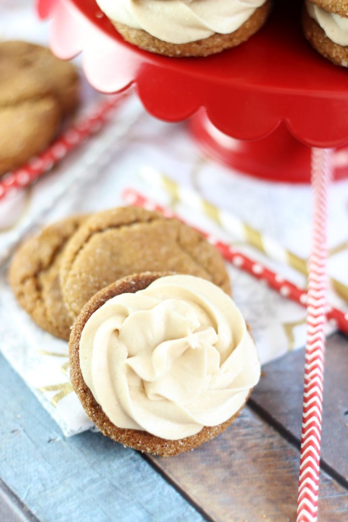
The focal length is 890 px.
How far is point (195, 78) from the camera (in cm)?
33.0
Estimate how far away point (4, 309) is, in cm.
37.1
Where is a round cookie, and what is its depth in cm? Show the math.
Location: (97, 410)
Edges: (91, 298), (163, 455)
Size in pixels = √((163 − 91)² + (455 − 298)²) = 173 px
Real size ≈ 6.0 cm
Depth = focal length × real size / size in pixels = 890 × 6.0 / 173 = 30.9 cm
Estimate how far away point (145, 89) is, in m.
0.340
